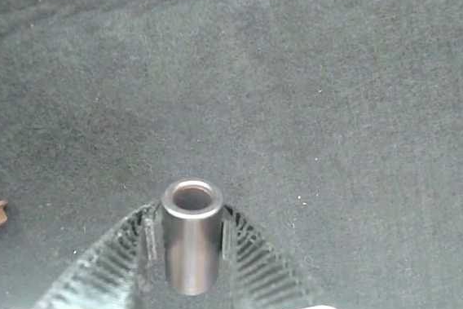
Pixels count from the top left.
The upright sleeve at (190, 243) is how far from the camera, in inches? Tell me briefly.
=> 4.6 inches from the camera.
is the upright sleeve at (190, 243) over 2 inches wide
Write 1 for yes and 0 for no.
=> 0
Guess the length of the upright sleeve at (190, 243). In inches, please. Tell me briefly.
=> Roughly 1.6 inches.
